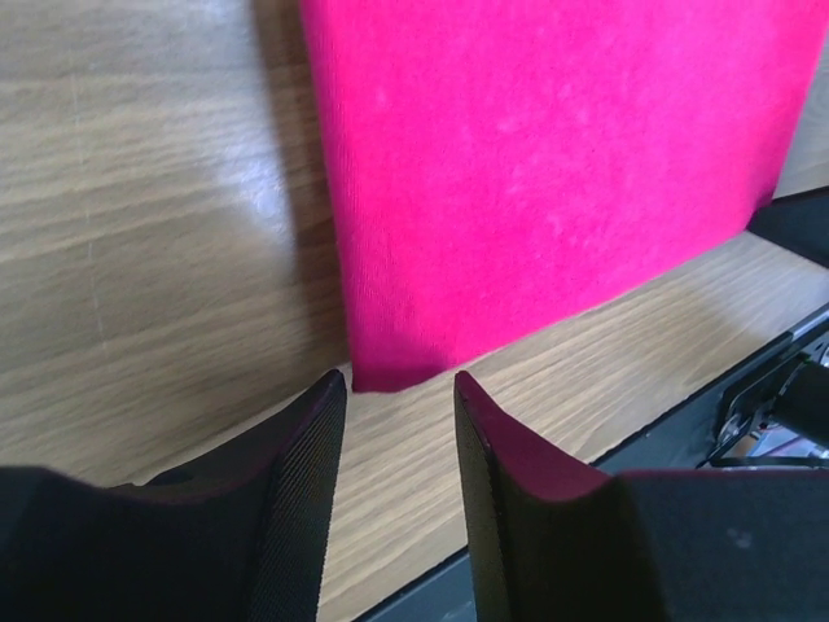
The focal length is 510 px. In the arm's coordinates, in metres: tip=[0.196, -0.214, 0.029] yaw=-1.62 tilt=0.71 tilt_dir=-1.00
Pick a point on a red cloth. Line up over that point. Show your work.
Red cloth: at (534, 156)
Where the gripper would land: (391, 376)
Gap right in the image ≈ 0.052 m
Gap up in the image ≈ 0.059 m
Image right, in the arm's axes = (cos(yaw), sin(yaw)) = (cos(-1.62), sin(-1.62)) = (-0.049, -0.999)
Image up, in the arm's axes = (-sin(yaw), cos(yaw)) = (0.999, -0.049)
Move = gap right * image right + gap up * image up = 0.052 * (-0.049, -0.999) + 0.059 * (0.999, -0.049) = (0.056, -0.055) m
Target = tip + move = (0.196, -0.214) + (0.056, -0.055) = (0.252, -0.269) m
Length of the move = sqrt(0.056^2 + (-0.055)^2) = 0.078 m
Already lined up (within 0.02 m)? 0.078 >= 0.02, so no
